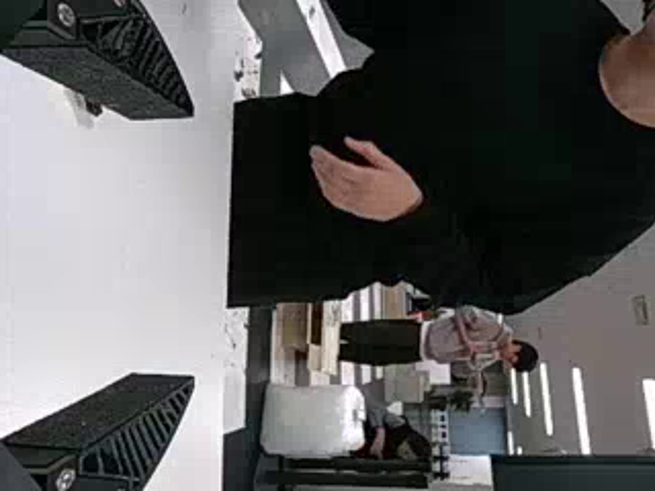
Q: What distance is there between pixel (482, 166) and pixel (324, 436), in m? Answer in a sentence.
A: As the crow flies, pixel (482, 166) to pixel (324, 436) is 1.97 metres.
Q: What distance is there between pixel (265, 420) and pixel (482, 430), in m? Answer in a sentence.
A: As the crow flies, pixel (265, 420) to pixel (482, 430) is 11.62 metres.
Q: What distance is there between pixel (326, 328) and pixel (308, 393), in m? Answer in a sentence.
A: As the crow flies, pixel (326, 328) to pixel (308, 393) is 0.75 metres.
